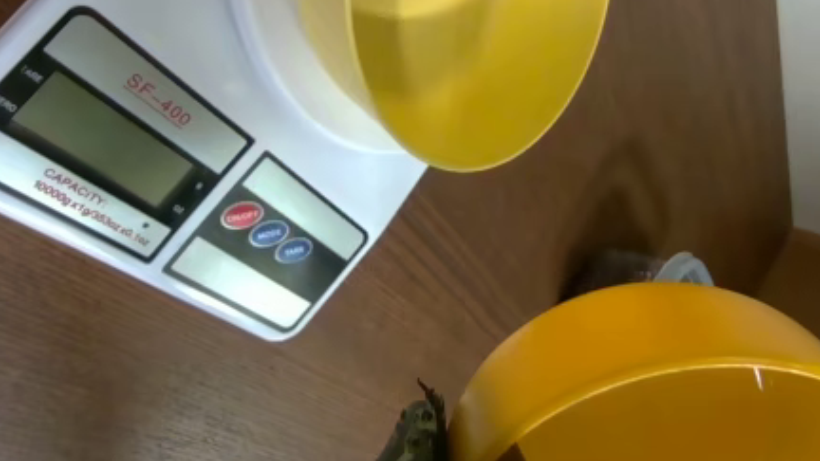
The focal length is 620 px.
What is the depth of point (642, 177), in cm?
49.9
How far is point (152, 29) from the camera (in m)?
0.18
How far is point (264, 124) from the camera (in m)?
0.22
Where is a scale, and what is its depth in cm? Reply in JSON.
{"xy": [147, 124], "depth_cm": 19.2}
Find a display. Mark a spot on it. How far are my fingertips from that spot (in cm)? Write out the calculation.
Where the fingertips would meet: at (460, 437), depth ≈ 9.5 cm
Display: at (67, 116), depth ≈ 17.7 cm
Forward = object depth - fingertip depth = 17.7 - 9.5 = 8.2 cm
Right of the fingertips ≈ -11.4 cm
Down from the fingertips ≈ -6.3 cm
Distance = sqrt(forward^2 + right^2 + down^2) = sqrt(8.2^2 + (-11.4)^2 + (-6.3)^2) = 15.4 cm
